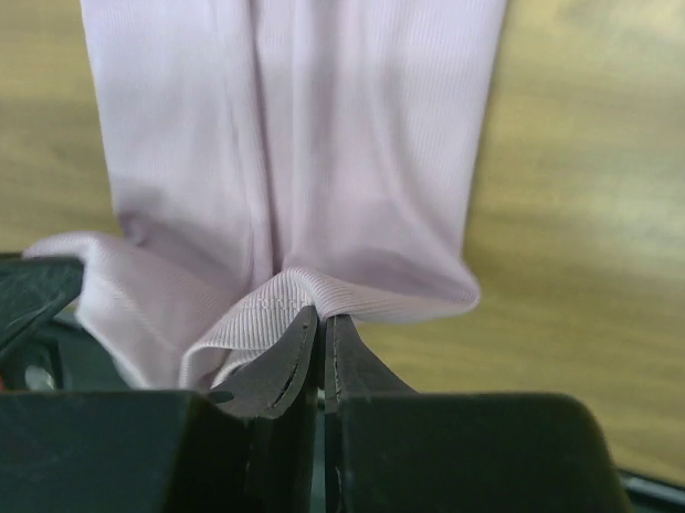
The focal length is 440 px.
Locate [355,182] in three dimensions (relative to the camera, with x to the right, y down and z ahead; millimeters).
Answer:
(6, -33, 194)

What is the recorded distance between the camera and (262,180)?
0.204m

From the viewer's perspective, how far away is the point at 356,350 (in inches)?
4.01

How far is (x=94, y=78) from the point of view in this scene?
0.219 meters

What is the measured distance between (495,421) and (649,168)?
0.539ft

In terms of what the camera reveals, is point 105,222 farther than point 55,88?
Yes

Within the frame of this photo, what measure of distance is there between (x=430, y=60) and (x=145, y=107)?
14.0cm

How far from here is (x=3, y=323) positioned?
0.538 feet

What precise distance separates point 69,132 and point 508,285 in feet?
0.794

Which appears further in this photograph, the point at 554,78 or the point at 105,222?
the point at 105,222

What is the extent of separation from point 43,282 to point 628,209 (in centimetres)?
22.8

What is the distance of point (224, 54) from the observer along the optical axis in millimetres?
190

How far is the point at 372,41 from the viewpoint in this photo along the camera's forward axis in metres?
0.170

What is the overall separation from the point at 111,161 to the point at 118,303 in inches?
3.73

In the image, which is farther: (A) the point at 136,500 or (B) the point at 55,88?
(B) the point at 55,88

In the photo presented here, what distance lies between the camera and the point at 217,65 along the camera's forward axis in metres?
0.194

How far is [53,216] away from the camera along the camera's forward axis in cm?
26.7

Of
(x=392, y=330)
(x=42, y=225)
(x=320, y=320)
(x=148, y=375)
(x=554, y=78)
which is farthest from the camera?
(x=42, y=225)

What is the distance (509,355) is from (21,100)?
0.957ft

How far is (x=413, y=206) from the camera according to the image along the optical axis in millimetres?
187

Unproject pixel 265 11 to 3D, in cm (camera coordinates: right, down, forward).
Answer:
(-3.2, -10.1, 17.9)

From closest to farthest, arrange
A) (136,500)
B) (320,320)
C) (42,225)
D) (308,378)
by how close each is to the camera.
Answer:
(136,500), (308,378), (320,320), (42,225)

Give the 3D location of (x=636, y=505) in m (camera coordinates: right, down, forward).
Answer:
(0.141, 0.120, 0.206)
